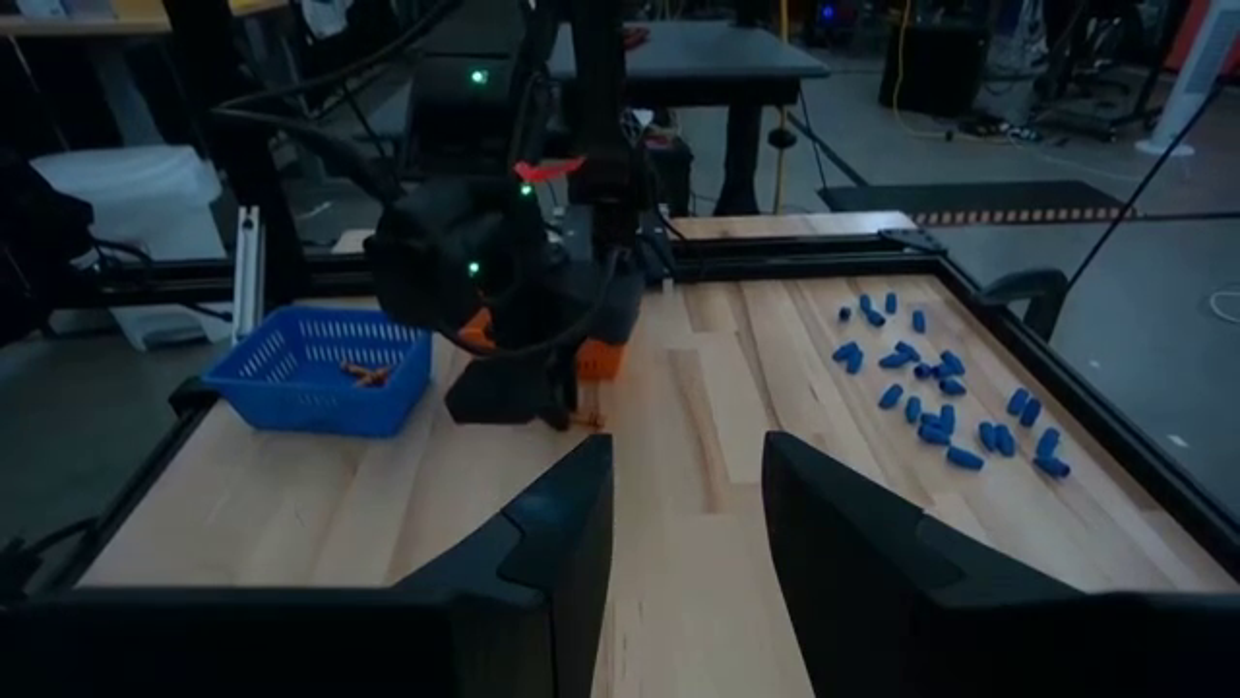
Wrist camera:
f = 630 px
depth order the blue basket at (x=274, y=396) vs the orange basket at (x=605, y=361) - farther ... orange basket
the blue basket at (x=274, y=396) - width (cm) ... 16.2
